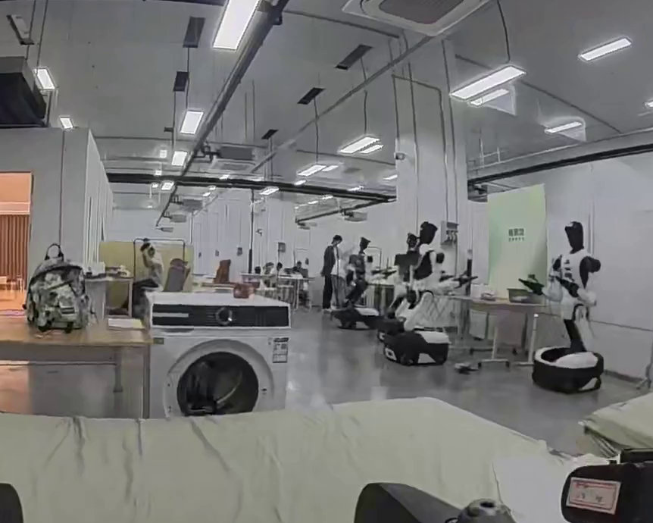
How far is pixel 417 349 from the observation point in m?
4.602

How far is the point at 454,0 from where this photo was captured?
325.2 cm

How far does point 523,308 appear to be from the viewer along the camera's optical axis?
4.608 meters

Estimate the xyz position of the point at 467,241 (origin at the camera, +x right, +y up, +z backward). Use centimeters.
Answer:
(244.8, 35.6, -734.0)

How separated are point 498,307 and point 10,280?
6.687m

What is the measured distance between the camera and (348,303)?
7.561 metres

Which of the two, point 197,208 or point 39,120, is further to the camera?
point 197,208

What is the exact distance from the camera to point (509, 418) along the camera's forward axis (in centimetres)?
302.1

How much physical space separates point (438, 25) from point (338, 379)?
341.5cm

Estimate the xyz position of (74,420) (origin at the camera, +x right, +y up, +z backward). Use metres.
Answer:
(-0.638, -0.423, -0.936)

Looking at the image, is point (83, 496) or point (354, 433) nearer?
point (83, 496)

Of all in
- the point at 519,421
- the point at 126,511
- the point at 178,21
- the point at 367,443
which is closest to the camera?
the point at 126,511

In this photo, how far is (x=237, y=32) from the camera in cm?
404.5

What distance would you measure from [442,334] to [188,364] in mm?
3779

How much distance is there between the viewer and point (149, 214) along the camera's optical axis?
7.762m

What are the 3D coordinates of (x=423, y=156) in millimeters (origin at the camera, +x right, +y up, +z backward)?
(1701, 1751, -7272)

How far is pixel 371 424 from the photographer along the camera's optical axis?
1180mm

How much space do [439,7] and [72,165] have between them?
5352 mm

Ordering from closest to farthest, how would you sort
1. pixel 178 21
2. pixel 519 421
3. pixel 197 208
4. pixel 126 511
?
pixel 126 511 → pixel 519 421 → pixel 178 21 → pixel 197 208

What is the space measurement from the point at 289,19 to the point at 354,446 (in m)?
7.409

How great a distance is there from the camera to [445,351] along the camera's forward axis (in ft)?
15.541

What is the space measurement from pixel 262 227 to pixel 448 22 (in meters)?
5.481

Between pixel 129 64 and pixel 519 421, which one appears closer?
pixel 519 421
